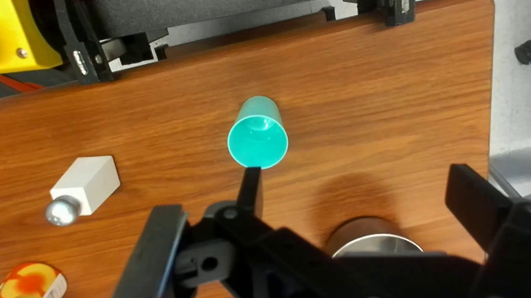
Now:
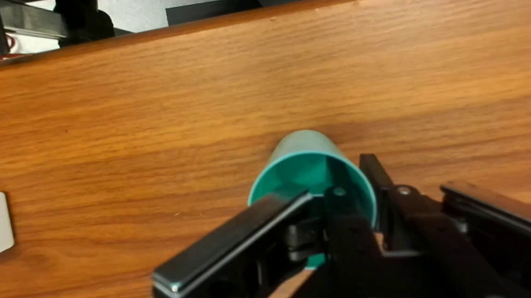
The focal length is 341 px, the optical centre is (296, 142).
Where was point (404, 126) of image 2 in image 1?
[341, 105]
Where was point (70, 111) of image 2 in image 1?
[147, 107]
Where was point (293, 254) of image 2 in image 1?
on the gripper
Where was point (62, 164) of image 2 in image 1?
[145, 137]
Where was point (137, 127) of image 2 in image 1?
[189, 114]
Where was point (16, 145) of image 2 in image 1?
[116, 128]
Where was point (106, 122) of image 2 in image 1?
[170, 112]
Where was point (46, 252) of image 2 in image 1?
[140, 187]
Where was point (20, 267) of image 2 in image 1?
[124, 196]
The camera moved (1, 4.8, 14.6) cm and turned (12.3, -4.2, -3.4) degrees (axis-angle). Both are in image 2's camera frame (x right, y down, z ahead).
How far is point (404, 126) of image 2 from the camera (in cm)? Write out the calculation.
In image 1: (341, 105)
Lens distortion: small
Corrected for the turn = (341, 105) rotated by (-12.3, 4.2, 3.4) degrees = (367, 182)
Parallax in y = 182 - 126 = 56 px
Pixels from centre = 182 - 142 = 40 px
Depth = (focal length * move down - pixels from centre * move ahead) / parallax = (341 * 4.8 - 40 * 14.6) / 56 = (1636.8 - 584) / 56 = 1052.8 / 56 = 18.8 cm
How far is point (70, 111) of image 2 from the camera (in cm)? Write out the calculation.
In image 1: (147, 107)
Lens distortion: small
Corrected for the turn = (147, 107) rotated by (-12.3, 4.2, 3.4) degrees = (176, 173)
Parallax in x = 176 - 70 = 106 px
Pixels from centre = 176 - 296 = -120 px
Depth = (focal length * move right - pixels from centre * move ahead) / parallax = (341 * 1 - (-120) * 14.6) / 106 = (341 - (-1752)) / 106 = 2093 / 106 = 19.7 cm
